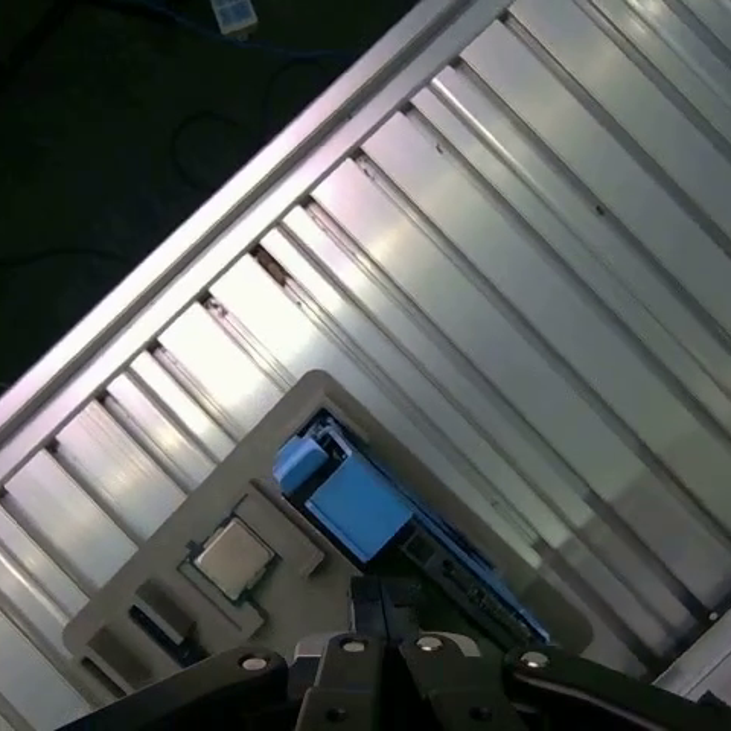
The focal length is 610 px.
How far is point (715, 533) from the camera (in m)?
0.345
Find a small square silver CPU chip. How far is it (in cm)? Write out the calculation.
Pixel: (235, 556)
Endpoints: (212, 538), (257, 580)
Size in pixels = √((257 - 212)² + (580 - 538)²) = 62 px
Physical size ≈ 3.2 cm
Distance = focal length × physical size / size in pixels = 610 × 3.2 / 62 = 31.5 cm
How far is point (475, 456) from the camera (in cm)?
34.4
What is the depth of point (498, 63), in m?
0.351
